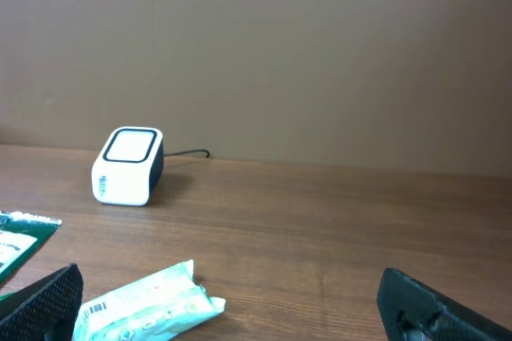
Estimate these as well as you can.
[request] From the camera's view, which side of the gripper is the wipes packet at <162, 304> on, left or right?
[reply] left
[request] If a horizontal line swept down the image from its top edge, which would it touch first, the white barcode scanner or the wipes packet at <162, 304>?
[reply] the white barcode scanner
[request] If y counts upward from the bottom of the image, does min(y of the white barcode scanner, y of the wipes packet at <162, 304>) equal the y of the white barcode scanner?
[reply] no
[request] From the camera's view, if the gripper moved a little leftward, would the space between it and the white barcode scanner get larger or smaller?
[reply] smaller
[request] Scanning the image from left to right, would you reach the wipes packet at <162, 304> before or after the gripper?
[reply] before
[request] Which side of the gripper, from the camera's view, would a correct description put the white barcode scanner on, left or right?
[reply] left
